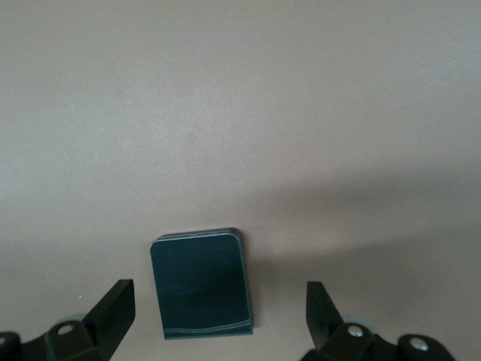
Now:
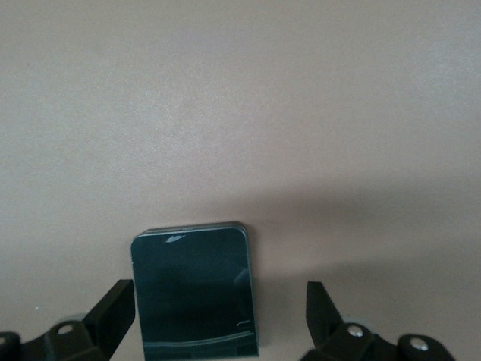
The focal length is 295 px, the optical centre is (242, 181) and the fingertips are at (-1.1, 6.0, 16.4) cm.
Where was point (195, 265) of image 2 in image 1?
[200, 264]
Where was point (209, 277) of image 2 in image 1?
[211, 274]
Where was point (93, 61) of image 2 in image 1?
[116, 103]
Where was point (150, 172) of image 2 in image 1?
[164, 189]
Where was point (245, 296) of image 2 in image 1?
[240, 292]
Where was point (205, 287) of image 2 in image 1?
[209, 283]
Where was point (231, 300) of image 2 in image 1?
[230, 295]
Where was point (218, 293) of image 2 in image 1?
[219, 288]
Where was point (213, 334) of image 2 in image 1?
[217, 322]
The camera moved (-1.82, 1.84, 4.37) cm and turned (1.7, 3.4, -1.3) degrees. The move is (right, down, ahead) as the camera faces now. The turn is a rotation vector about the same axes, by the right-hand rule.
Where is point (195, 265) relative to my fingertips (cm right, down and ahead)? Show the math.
In image 1: (200, 264)
Lens distortion: small, but the shift is too small to rely on once the turn is undone
Depth by eye ≈ 17.8 cm
Right of the camera = (x − centre x) × depth / focal length = (195 − 242) × 17.8 / 295 = -2.8 cm
Down from the camera = (y − centre y) × depth / focal length = (265 − 181) × 17.8 / 295 = 5.1 cm
Offset = (right, down, depth) − fingertips = (-2.8, 5.1, 17.8) − (-1.1, 6.0, 16.4) = (-1.7, -0.9, 1.4) cm
Between the fingers? no
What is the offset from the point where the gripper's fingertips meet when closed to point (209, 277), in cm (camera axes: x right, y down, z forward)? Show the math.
In image 1: (211, 274)
Lens distortion: small
With the camera's turn undone = (211, 274) rotated by (-1.7, -3.4, 1.3) degrees = (191, 284)
Disparity in x = 191 − 209 = -18 px
Pixels from centre = 191 − 242 = -51 px
Depth = (focal length × move right − pixels from centre × move ahead) / disparity = (295 × (-1.82) − (-51) × 4.37) / (-18) = (-536.9 − (-222.87)) / (-18) = -314.03 / (-18) = 17.4 cm
Right of the camera = (x − centre x) × depth / focal length = (209 − 242) × 17.4 / 295 = -1.9 cm
Down from the camera = (y − centre y) × depth / focal length = (277 − 181) × 17.4 / 295 = 5.7 cm
Offset = (right, down, depth) − fingertips = (-1.9, 5.7, 17.4) − (-1.1, 6.0, 16.4) = (-0.8, -0.3, 1.0) cm
Between the fingers? maybe
